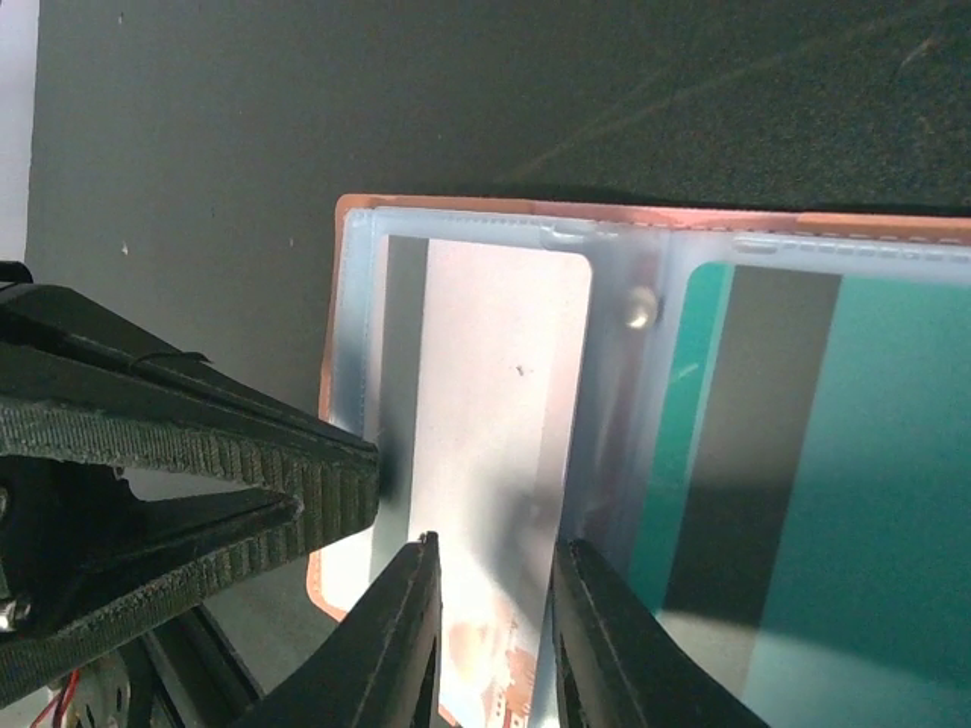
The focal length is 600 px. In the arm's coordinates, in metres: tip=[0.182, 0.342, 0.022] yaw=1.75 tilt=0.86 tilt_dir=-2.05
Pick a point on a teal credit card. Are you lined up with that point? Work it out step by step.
Teal credit card: at (800, 560)
Going straight down, the gripper lands at: (520, 564)
Error right in the picture ≈ 0.042 m
Error up in the picture ≈ 0.008 m
Picture right, in the arm's axes = (cos(yaw), sin(yaw)) = (cos(1.75), sin(1.75)) = (-0.178, 0.984)
Picture up, in the arm's axes = (-sin(yaw), cos(yaw)) = (-0.984, -0.178)
Move = error right × picture right + error up × picture up = 0.042 × (-0.178, 0.984) + 0.008 × (-0.984, -0.178) = (-0.015, 0.040) m
Goal = tip + move = (0.182, 0.342) + (-0.015, 0.040) = (0.167, 0.382) m
Length of the move = √((-0.015)² + 0.040²) = 0.043 m
Lined up (within 0.02 m)? 0.043 ≥ 0.02, so no
